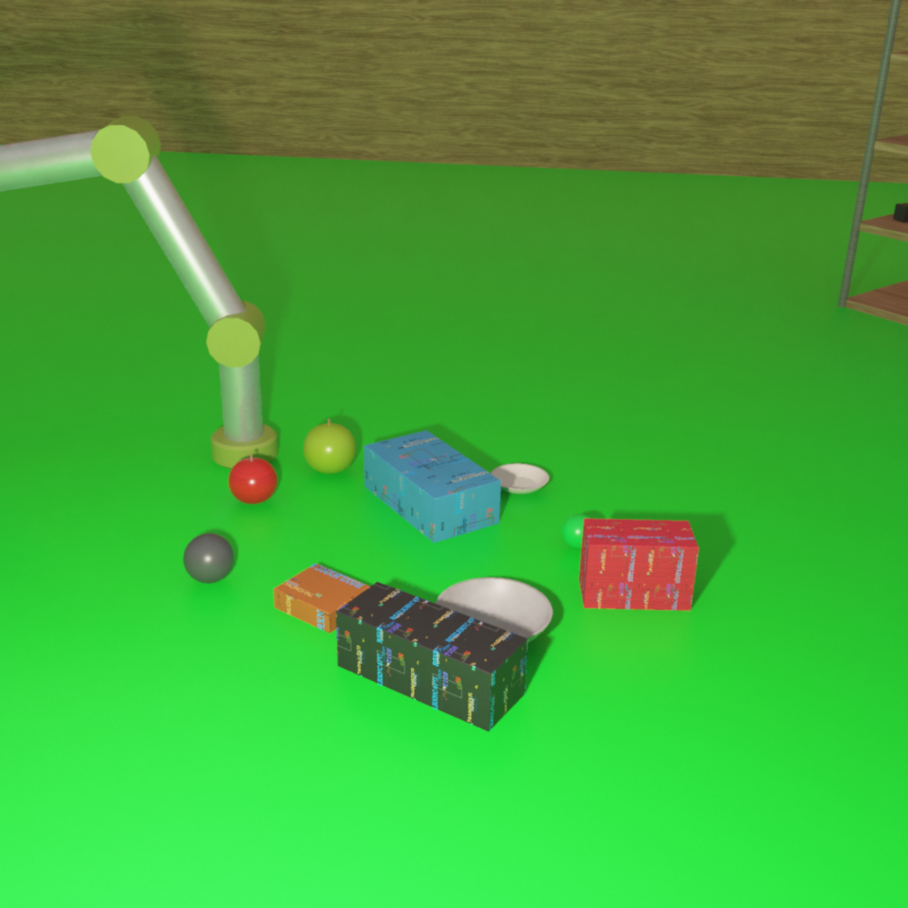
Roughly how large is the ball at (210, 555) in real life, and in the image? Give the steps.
Physical span ≈ 5.5 cm
Opposite edges: (190, 576), (226, 540)
Span in the image = √((226 - 190)² + (576 - 540)²) = 51 px
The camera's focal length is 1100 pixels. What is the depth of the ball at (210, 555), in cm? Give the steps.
Depth = focal length × physical span / span in the image = 1100 × 5.5 / 51 = 118.6 cm
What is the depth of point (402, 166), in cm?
348.4
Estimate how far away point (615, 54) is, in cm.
334.5
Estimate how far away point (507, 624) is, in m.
1.18
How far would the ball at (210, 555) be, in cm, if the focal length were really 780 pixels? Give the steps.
Depth = focal length × physical span / span in the image = 780 × 5.5 / 51 = 84.1 cm
